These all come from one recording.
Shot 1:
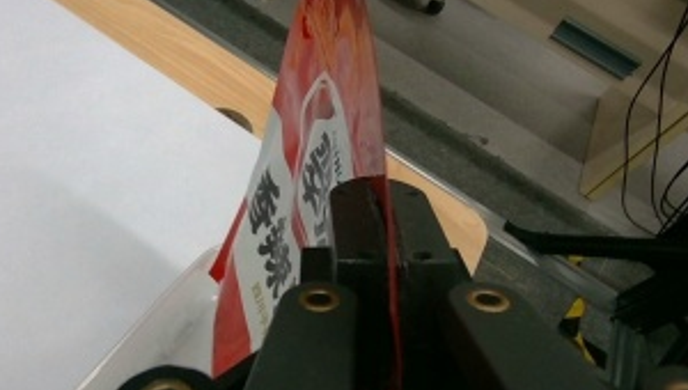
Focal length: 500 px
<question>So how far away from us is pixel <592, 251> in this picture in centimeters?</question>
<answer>~119.9 cm</answer>
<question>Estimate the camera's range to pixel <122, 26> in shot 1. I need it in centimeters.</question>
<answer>~46.2 cm</answer>
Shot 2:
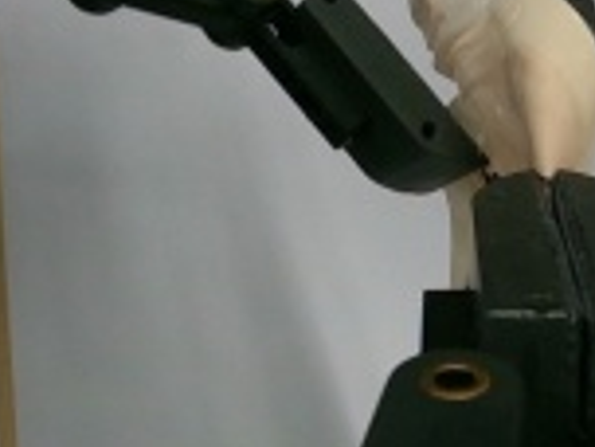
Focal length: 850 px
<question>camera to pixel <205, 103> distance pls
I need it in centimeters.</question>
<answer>~37.5 cm</answer>
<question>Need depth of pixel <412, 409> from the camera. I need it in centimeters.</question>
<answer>~6.5 cm</answer>
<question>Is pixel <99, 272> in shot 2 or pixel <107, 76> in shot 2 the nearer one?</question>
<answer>pixel <99, 272> in shot 2</answer>
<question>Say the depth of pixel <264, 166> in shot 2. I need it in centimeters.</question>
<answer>~35.3 cm</answer>
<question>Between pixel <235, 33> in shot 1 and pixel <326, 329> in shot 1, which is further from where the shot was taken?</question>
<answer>pixel <235, 33> in shot 1</answer>
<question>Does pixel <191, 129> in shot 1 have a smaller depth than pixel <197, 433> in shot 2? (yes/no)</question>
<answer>no</answer>
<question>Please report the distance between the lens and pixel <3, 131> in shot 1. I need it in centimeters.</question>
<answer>~34.1 cm</answer>
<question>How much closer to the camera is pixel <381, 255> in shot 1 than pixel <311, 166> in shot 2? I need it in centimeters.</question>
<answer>26.9 cm</answer>
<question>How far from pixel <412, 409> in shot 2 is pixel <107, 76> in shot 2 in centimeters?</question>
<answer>~34.6 cm</answer>
